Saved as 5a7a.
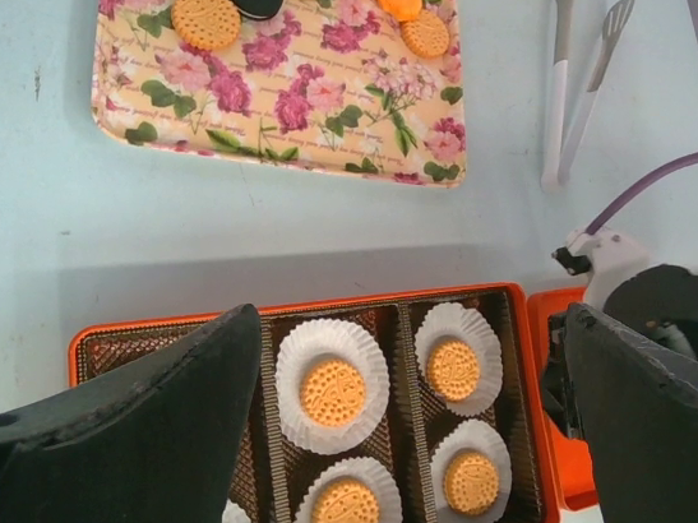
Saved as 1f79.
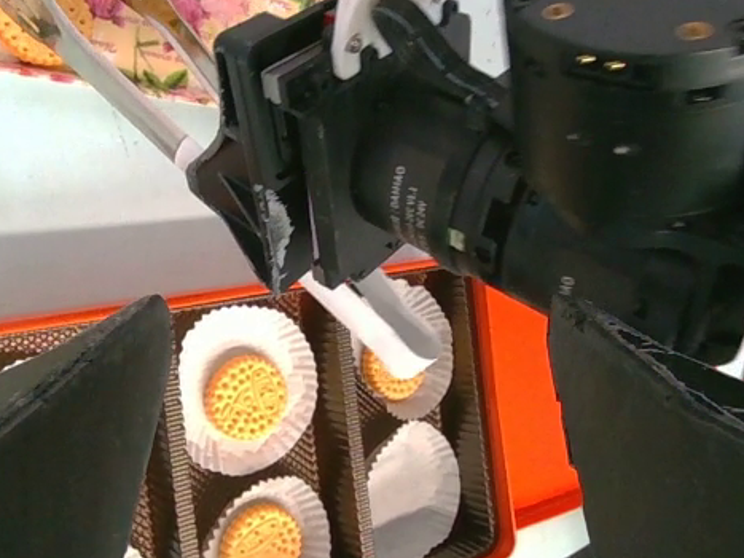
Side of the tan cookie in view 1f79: left.
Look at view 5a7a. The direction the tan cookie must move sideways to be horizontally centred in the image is left.
